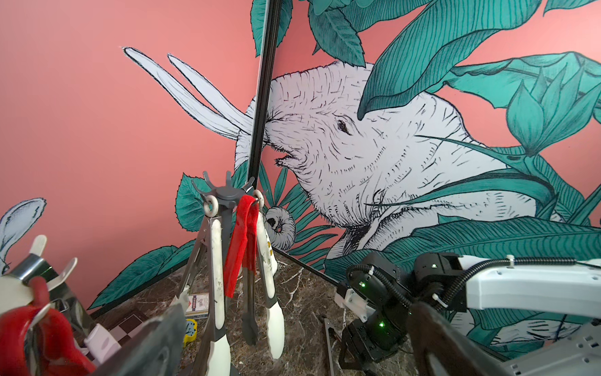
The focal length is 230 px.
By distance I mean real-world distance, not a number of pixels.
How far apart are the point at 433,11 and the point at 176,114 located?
687mm

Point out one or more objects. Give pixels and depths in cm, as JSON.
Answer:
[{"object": "small card box", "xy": [199, 301], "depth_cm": 59.0}]

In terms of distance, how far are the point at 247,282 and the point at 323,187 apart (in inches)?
20.02

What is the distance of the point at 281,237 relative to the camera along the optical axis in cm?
95.7

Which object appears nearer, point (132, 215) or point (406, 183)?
point (132, 215)

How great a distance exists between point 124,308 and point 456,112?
93.9cm

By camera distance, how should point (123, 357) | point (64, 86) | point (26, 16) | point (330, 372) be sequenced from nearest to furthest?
point (123, 357) → point (26, 16) → point (64, 86) → point (330, 372)

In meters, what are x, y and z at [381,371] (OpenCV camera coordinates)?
(0.191, 0.407, 0.556)

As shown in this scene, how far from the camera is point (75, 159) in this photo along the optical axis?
1.434ft

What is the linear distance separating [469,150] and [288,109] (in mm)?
547

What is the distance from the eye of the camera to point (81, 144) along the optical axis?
0.44m

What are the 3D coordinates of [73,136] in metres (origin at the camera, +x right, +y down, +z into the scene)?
(-0.438, -0.093, 0.425)

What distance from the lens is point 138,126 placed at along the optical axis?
0.53m

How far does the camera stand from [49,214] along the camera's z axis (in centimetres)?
42.4

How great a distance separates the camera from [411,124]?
635 mm

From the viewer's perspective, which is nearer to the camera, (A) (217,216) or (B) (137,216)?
(A) (217,216)

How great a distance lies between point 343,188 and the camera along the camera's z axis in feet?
2.54

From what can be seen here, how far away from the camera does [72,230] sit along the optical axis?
465 mm
